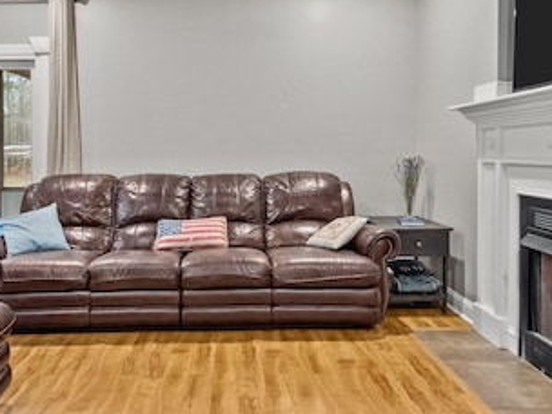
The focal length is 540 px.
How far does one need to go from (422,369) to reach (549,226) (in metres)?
1.01

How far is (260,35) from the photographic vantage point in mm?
4594

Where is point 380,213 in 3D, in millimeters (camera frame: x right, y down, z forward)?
(897, 34, 4822)

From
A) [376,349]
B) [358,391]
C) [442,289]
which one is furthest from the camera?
[442,289]

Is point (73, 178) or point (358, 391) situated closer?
point (358, 391)

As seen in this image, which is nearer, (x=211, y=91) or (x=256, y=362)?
(x=256, y=362)

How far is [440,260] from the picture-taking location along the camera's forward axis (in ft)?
14.7

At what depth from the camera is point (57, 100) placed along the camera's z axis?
14.0ft

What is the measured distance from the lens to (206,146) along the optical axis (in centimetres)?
468

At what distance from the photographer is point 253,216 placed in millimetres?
4275

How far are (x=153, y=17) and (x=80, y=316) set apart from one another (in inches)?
102

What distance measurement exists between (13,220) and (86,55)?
1598mm

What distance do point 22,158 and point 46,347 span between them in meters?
2.13

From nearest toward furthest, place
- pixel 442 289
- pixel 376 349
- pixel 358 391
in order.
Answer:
pixel 358 391 < pixel 376 349 < pixel 442 289

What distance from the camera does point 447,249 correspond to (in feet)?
13.2

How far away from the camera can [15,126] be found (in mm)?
4682

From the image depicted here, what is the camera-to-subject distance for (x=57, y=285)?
3.47 m

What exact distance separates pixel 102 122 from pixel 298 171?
177 centimetres

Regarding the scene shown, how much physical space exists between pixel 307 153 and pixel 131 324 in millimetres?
2110

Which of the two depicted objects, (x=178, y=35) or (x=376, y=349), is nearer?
(x=376, y=349)

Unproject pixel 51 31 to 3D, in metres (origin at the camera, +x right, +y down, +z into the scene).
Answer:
(-1.88, -1.47, 4.22)

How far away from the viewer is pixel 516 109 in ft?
9.70

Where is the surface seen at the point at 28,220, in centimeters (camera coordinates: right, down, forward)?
(-183, 9, 383)
